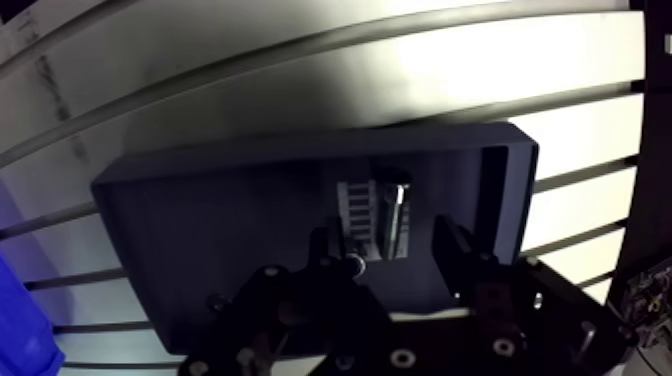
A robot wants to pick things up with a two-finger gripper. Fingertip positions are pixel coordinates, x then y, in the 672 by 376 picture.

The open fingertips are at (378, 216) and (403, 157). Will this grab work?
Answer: No

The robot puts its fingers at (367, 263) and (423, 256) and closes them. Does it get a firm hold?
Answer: No

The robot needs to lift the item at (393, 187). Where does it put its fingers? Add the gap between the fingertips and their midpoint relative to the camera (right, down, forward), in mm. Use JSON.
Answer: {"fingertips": [[360, 201], [423, 193]], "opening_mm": 31, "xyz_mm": [35, 3, 187]}

